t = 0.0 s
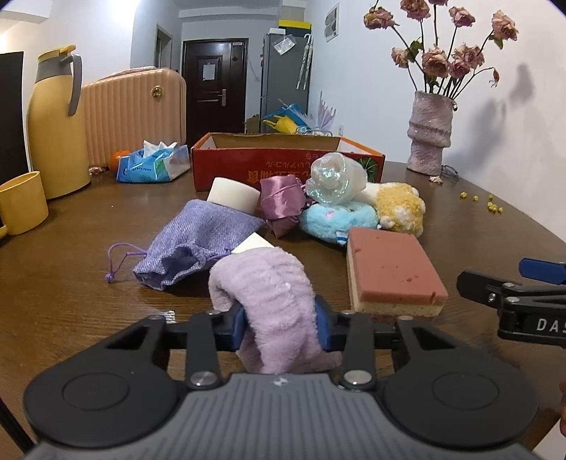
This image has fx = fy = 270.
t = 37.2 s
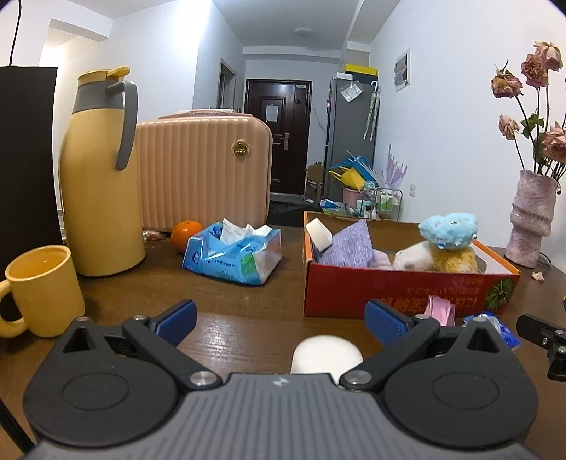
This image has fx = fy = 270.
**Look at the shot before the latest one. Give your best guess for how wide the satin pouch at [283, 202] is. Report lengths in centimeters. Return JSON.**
{"result_cm": 5.3}

